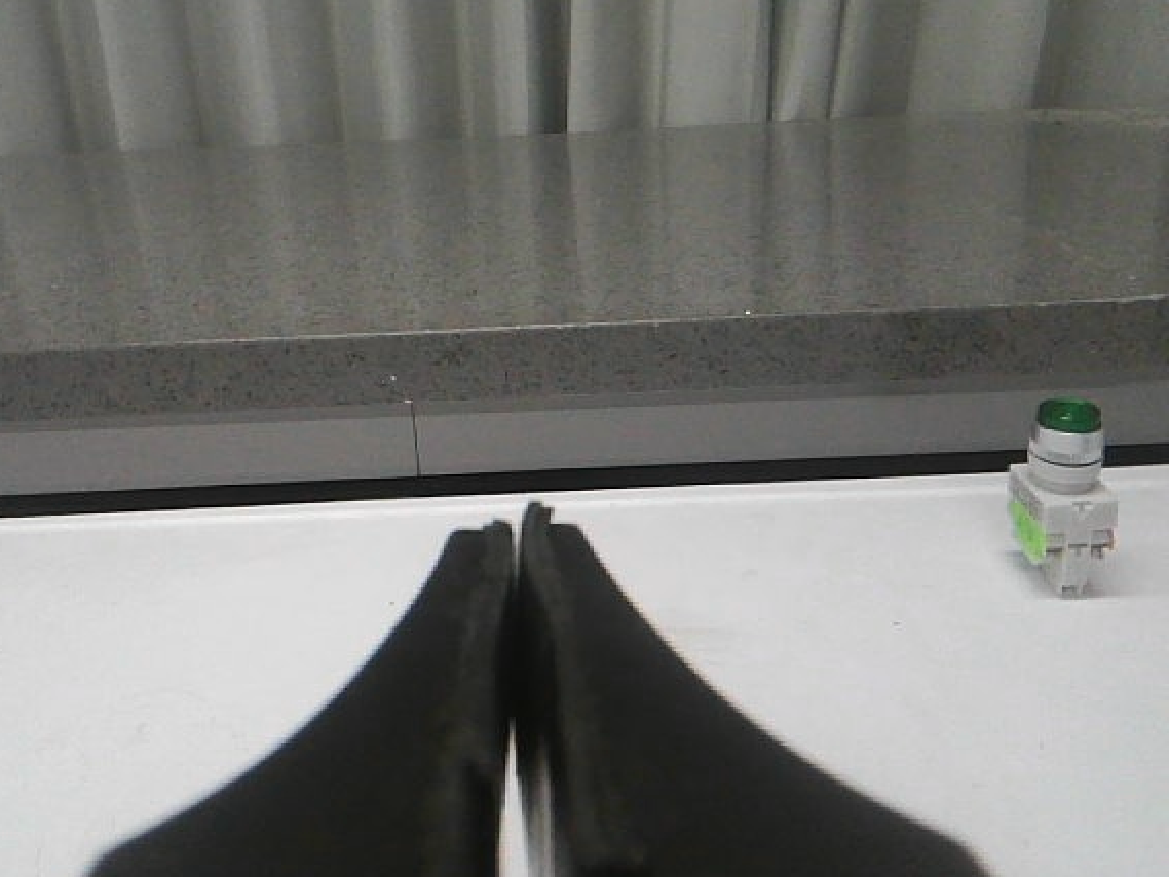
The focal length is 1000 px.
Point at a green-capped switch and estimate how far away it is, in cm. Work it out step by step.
Location: (1065, 496)
Endpoints: (1062, 397), (1062, 594)
Span in pixels = 594 − 397 = 197 px
Physical span ≈ 8.4 cm
Depth = focal length × physical span / span in pixels = 1000 × 8.4 / 197 = 42.6 cm
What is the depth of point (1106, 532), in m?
0.414
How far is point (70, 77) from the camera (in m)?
1.096
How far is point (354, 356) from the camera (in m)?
0.518
